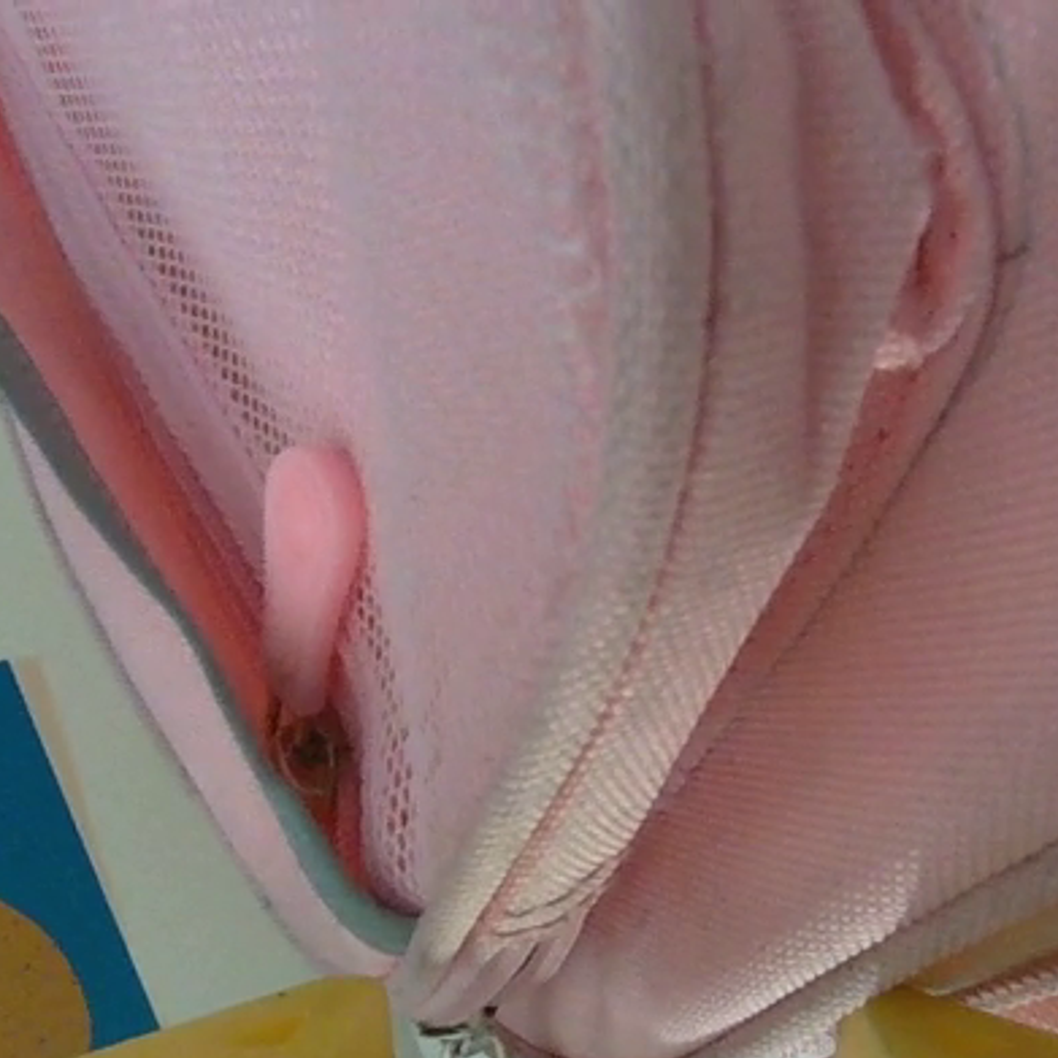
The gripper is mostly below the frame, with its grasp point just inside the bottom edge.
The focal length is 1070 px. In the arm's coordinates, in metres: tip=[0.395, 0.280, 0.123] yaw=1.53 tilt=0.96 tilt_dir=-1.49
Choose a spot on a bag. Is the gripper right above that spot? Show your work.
Bag: at (740, 515)
Where the gripper would land: (708, 973)
Gap right in the image ≈ 0.000 m
Gap up in the image ≈ 0.046 m
Image right, in the arm's axes = (cos(yaw), sin(yaw)) = (cos(1.53), sin(1.53)) = (0.041, 0.999)
Image up, in the arm's axes = (-sin(yaw), cos(yaw)) = (-0.999, 0.041)
Move = gap right × image right + gap up × image up = 0.000 × (0.041, 0.999) + 0.046 × (-0.999, 0.041) = (-0.046, 0.002) m
Target = tip + move = (0.395, 0.280) + (-0.046, 0.002) = (0.349, 0.282) m
Length of the move = √((-0.046)² + 0.002²) = 0.046 m
Lined up (within 0.02 m)? 0.046 ≥ 0.02, so no
